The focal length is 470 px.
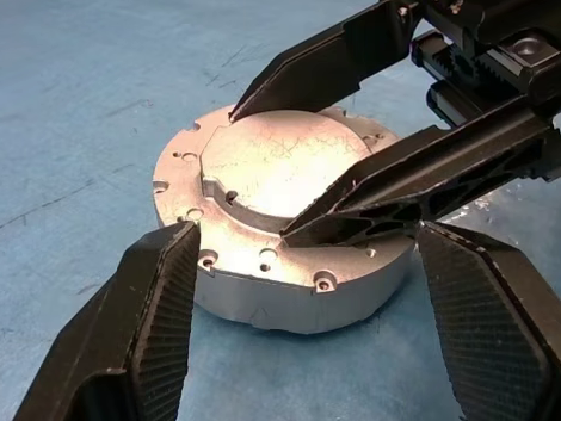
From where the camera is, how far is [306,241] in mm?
139

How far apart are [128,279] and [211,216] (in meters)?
0.073

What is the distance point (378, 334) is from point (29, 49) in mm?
341

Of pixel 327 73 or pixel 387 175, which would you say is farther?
pixel 327 73

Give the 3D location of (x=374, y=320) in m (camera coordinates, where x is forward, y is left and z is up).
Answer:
(0.164, -0.033, -0.038)

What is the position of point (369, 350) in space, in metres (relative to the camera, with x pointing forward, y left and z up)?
(0.157, -0.030, -0.047)

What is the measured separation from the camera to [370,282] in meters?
0.139

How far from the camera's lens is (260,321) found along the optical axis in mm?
147

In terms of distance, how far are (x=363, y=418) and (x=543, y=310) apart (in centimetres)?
8.8

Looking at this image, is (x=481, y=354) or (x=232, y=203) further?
(x=232, y=203)

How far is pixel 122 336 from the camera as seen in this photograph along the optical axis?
2.59 inches

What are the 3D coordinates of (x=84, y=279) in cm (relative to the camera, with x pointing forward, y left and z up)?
(17.6, 7.4, -2.6)

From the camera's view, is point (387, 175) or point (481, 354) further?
point (387, 175)

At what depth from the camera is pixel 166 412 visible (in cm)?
7.5

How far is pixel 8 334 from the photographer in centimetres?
15.8

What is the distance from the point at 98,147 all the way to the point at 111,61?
117 mm

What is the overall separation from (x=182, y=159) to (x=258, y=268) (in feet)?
0.185

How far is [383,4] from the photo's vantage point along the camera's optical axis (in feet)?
0.536

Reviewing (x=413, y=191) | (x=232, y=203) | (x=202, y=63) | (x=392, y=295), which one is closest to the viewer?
(x=413, y=191)

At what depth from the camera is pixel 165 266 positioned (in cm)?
8.0

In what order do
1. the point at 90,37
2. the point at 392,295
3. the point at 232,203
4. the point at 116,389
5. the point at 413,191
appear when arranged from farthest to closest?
1. the point at 90,37
2. the point at 392,295
3. the point at 232,203
4. the point at 413,191
5. the point at 116,389

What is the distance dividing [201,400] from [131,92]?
8.41 inches

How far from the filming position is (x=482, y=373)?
0.077 m
